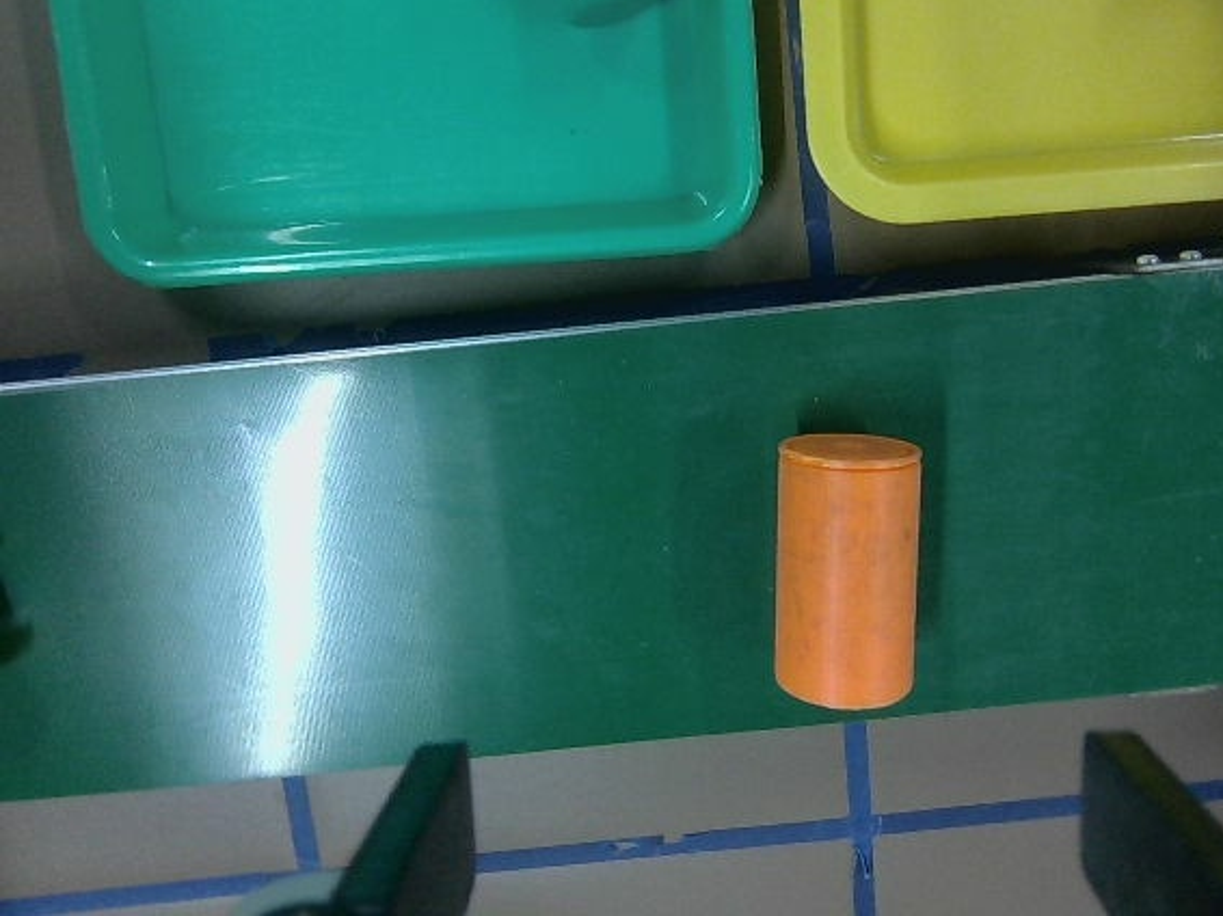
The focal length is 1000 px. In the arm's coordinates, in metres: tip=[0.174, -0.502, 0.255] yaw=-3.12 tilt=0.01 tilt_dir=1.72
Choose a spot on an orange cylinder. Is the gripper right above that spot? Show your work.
Orange cylinder: at (848, 485)
Where the gripper would land: (731, 508)
Gap right in the picture ≈ 0.034 m
Gap up in the picture ≈ 0.016 m
Picture right, in the arm's axes = (cos(yaw), sin(yaw)) = (cos(-3.12), sin(-3.12)) = (-1.000, -0.022)
Picture up, in the arm's axes = (-sin(yaw), cos(yaw)) = (0.022, -1.000)
Move = gap right * picture right + gap up * picture up = 0.034 * (-1.000, -0.022) + 0.016 * (0.022, -1.000) = (-0.034, -0.017) m
New position = tip + move = (0.174, -0.502) + (-0.034, -0.017) = (0.140, -0.519) m
Distance to move = sqrt((-0.034)^2 + (-0.017)^2) = 0.038 m
Lined up (within 0.02 m)? 0.038 >= 0.02, so no
